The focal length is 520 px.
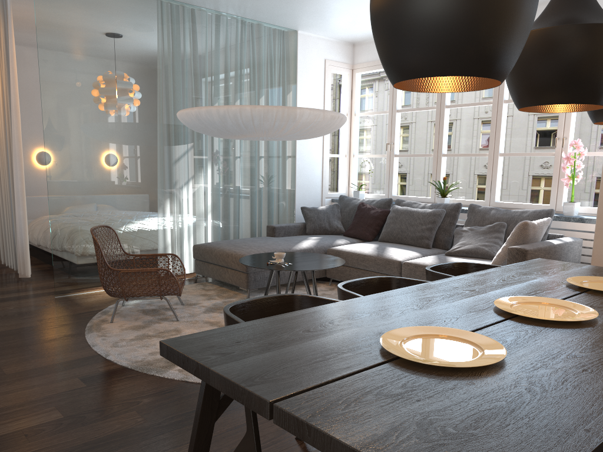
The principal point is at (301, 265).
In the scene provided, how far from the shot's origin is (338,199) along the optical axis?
6405 millimetres

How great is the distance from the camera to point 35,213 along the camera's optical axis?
23.5 ft

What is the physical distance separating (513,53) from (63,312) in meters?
3.99

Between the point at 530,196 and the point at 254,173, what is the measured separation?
5796 centimetres

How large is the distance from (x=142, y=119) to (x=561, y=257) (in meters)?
3.95

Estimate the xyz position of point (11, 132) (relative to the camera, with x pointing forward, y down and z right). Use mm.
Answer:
(5196, -1328, -2894)

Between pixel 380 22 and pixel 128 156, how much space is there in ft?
13.7

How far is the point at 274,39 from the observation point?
19.4 feet

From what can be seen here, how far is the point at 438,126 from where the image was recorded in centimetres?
591

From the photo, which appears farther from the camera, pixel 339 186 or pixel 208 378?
pixel 339 186

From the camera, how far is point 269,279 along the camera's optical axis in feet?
13.5

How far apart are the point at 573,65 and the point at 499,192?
36908 mm

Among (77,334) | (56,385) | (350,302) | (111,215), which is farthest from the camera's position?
(111,215)

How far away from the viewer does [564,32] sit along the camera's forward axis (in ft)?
5.24

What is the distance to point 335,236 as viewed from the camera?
233 inches

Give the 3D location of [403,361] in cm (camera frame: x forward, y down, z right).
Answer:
(142, 26, 28)

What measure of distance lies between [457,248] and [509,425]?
3767mm

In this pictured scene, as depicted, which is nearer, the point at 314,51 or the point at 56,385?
the point at 56,385

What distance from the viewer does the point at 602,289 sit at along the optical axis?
2.33m

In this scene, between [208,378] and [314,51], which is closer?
[208,378]

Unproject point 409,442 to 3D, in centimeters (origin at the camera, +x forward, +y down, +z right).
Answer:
(100, 34, 21)

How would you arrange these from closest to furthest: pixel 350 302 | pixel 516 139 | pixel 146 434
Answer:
pixel 350 302 < pixel 146 434 < pixel 516 139

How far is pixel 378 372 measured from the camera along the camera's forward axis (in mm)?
1342
